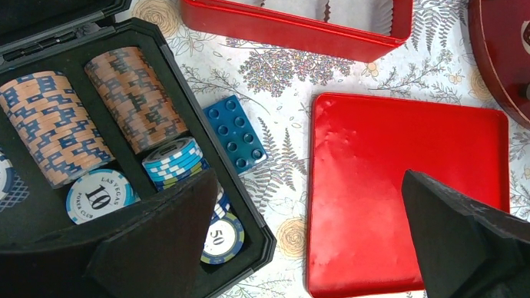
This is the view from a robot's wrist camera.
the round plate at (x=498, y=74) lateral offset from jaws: 0.228 m to the right
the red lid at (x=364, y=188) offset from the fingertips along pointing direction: 0.098 m
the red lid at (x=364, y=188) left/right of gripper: right
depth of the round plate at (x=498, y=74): 0.405 m
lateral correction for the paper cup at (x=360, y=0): 0.050 m to the right
